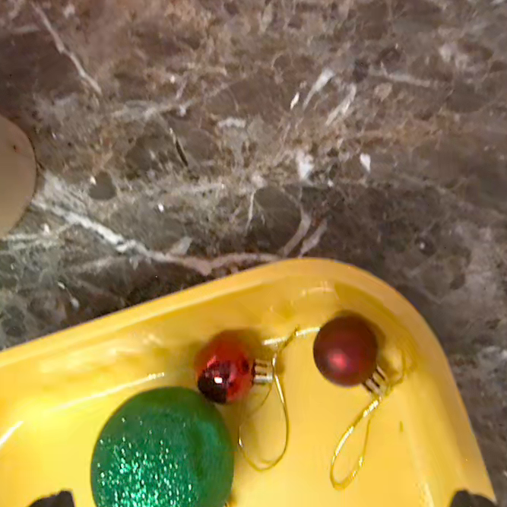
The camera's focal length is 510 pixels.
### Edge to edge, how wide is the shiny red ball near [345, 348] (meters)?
0.03 m

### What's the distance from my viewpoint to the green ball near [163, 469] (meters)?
0.19 m

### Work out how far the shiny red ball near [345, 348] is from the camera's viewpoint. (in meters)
0.21 m

